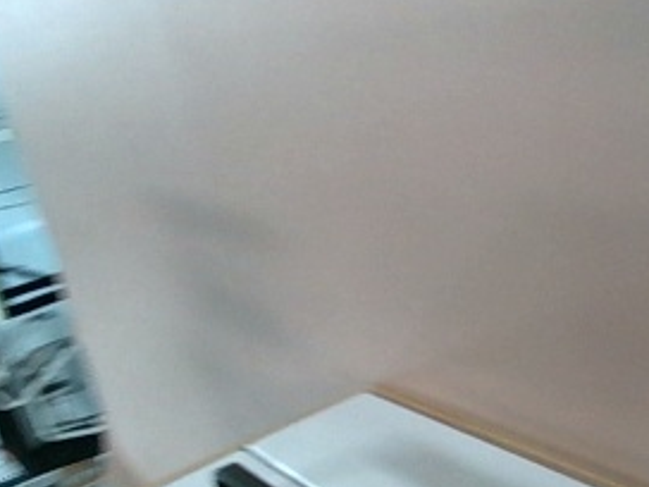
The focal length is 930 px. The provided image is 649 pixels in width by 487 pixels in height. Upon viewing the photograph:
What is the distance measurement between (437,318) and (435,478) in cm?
11.0

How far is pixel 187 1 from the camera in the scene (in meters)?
0.801

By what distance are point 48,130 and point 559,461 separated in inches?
41.03

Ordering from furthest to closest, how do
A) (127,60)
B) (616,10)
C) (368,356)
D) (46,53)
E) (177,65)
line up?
1. (46,53)
2. (127,60)
3. (177,65)
4. (368,356)
5. (616,10)

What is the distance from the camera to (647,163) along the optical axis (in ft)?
1.297

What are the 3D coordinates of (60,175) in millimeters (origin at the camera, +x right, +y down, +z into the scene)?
(-367, -95, 1401)

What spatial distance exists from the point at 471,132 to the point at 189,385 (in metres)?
0.752

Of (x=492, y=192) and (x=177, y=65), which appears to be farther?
(x=177, y=65)

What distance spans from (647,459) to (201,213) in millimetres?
574

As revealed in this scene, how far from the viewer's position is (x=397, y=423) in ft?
2.063

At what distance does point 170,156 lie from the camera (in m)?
0.958

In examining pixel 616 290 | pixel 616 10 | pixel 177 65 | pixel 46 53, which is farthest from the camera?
pixel 46 53

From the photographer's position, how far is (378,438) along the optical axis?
615 mm

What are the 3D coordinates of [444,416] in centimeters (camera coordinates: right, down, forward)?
(8.4, 11.9, 62.9)

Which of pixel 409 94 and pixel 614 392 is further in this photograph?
pixel 409 94

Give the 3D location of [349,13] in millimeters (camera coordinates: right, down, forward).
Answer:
(17, -142, 583)

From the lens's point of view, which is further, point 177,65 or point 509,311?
point 177,65

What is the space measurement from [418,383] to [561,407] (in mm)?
160

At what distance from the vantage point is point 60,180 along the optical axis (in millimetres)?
1412

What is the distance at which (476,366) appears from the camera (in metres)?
0.579

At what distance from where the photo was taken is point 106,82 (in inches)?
42.09

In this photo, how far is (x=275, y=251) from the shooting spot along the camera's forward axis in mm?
804

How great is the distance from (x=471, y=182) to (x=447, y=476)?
0.174 metres
